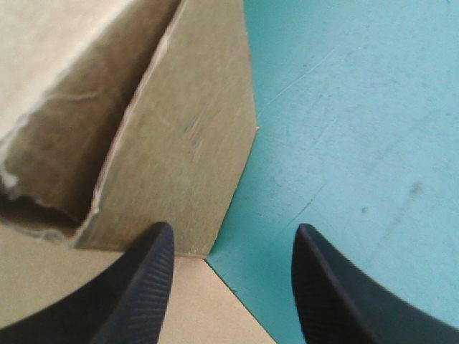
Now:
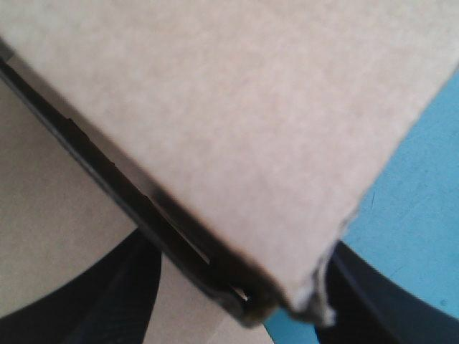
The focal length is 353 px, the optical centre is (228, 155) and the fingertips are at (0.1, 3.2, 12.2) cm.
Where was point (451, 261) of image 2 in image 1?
[366, 170]
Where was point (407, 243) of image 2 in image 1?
[324, 164]
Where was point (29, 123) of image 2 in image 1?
out of view
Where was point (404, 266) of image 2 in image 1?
[324, 186]
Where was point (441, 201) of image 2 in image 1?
[348, 118]
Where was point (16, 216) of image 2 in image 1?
out of view
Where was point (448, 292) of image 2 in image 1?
[367, 200]
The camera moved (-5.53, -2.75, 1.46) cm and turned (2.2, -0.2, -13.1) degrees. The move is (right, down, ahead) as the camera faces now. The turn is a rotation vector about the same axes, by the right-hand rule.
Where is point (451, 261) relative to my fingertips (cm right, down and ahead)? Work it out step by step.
In image 1: (366, 170)
Lens distortion: small
With the camera's turn undone = (366, 170) rotated by (-2.2, 0.2, 13.1) degrees = (359, 215)
Disparity in x = 359 - 451 = -92 px
Pixels from centre = 359 - 228 = 131 px
Depth = (focal length * move right - pixels from centre * move ahead) / disparity = (353 * (-5.53) - 131 * 1.46) / (-92) = (-1952.09 - 191.26) / (-92) = -2143.35 / (-92) = 23.3 cm
Right of the camera ≈ 14.5 cm
Down from the camera ≈ 6.9 cm
From the fingertips = (right, down, depth) - fingertips = (14.5, 6.9, 23.3) - (0.1, 3.2, 12.2) = (14.4, 3.7, 11.1) cm
If I closed now, would that point be between the fingertips? no
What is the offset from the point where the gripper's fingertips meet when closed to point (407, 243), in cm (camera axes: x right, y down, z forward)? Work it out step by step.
In image 1: (324, 164)
Lens distortion: small
With the camera's turn undone = (324, 164) rotated by (-2.2, 0.2, 13.1) degrees = (319, 199)
Disparity in x = 319 - 407 = -88 px
Pixels from centre = 319 - 228 = 91 px
Depth = (focal length * move right - pixels from centre * move ahead) / disparity = (353 * (-5.53) - 91 * 1.46) / (-88) = (-1952.09 - 132.86) / (-88) = -2084.95 / (-88) = 23.7 cm
Right of the camera ≈ 11.8 cm
Down from the camera ≈ 5.8 cm
From the fingertips = (right, down, depth) - fingertips = (11.8, 5.8, 23.7) - (0.1, 3.2, 12.2) = (11.7, 2.6, 11.5) cm
If I closed now, would that point be between the fingertips? no
